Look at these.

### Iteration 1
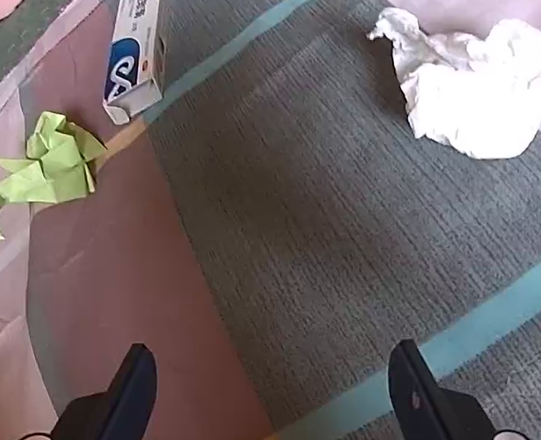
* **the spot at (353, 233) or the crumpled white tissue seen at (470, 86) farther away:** The spot at (353, 233)
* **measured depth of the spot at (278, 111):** 9 inches
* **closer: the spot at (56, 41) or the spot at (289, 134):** The spot at (289, 134)

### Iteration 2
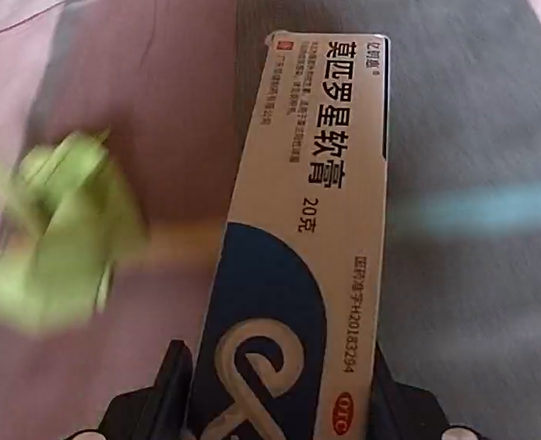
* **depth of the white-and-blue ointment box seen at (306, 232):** 4 inches
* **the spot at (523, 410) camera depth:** 5 inches
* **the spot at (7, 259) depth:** 7 inches
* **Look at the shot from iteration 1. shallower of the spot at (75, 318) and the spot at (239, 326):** The spot at (239, 326)
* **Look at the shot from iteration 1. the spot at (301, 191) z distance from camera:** 8 inches
